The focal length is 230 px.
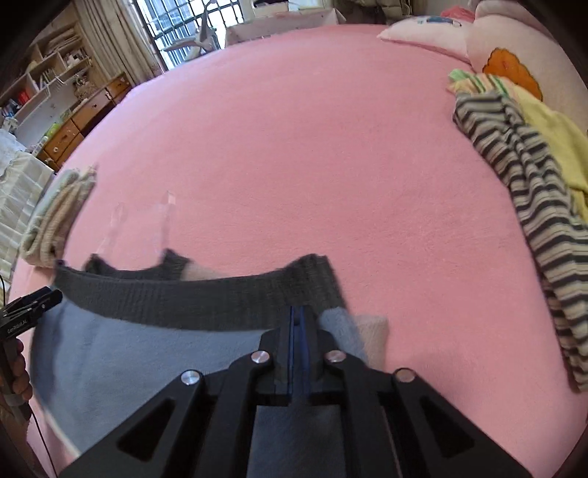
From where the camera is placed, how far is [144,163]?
275 millimetres

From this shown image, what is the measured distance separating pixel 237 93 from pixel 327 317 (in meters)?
0.402

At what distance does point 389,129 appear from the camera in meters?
0.220

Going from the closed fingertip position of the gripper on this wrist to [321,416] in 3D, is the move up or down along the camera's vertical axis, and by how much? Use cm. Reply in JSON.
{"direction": "down", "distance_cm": 4.8}

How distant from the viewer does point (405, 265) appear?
5.88 inches

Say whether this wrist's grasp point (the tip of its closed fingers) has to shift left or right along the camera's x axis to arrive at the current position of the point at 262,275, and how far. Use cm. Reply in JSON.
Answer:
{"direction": "left", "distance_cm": 2.3}

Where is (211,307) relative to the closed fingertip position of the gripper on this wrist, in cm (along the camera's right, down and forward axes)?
(-5.7, 0.0, 1.0)

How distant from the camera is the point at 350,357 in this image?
0.072 metres

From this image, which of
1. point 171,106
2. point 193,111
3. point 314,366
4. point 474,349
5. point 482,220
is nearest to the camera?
point 314,366

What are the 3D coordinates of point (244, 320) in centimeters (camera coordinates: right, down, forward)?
(-3.2, 4.1, 13.2)

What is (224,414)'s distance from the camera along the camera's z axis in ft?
0.150

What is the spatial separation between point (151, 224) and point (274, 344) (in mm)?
206

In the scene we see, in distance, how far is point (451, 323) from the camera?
12.4 centimetres

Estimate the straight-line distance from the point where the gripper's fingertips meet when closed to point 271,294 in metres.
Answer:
0.023

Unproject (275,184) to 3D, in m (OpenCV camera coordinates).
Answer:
(-0.018, -0.064, 0.201)

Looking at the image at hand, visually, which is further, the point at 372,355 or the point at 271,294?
the point at 271,294

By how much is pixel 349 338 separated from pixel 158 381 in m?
0.126

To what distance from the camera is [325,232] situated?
17.0cm

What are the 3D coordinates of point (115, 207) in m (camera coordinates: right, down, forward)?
(-0.258, -0.065, 0.241)

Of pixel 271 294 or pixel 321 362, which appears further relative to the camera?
pixel 271 294

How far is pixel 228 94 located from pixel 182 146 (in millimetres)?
162

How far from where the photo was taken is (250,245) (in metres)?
0.175

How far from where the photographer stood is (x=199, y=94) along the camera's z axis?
36.9 centimetres

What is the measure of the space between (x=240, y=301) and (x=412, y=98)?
1.196 ft

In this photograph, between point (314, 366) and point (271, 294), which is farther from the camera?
point (271, 294)

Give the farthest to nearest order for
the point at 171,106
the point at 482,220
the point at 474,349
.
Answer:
the point at 171,106 > the point at 482,220 > the point at 474,349

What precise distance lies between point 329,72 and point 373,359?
0.448m
